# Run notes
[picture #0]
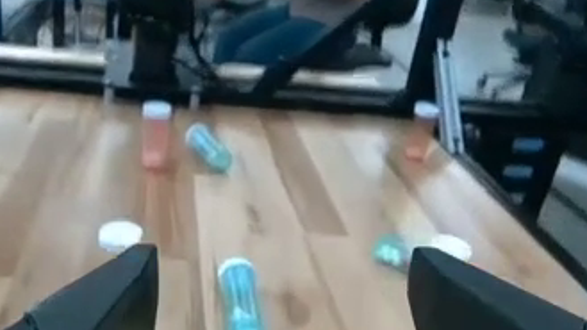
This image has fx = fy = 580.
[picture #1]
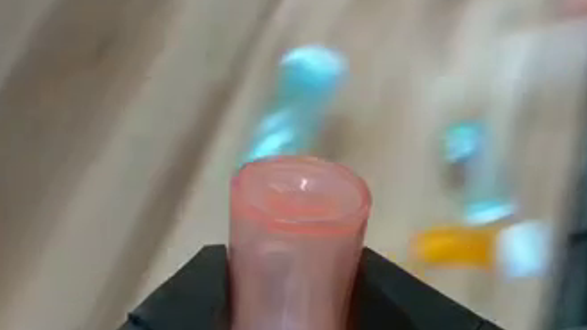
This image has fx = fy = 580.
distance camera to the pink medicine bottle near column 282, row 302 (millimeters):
96
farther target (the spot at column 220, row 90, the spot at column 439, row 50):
spot at column 439, row 50
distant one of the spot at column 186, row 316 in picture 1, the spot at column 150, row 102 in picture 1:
spot at column 150, row 102 in picture 1
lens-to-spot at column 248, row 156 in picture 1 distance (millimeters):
271
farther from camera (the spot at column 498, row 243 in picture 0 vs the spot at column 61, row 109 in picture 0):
spot at column 61, row 109 in picture 0
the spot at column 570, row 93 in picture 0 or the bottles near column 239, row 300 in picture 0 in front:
bottles near column 239, row 300 in picture 0
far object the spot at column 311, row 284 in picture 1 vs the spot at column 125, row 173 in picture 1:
spot at column 125, row 173 in picture 1
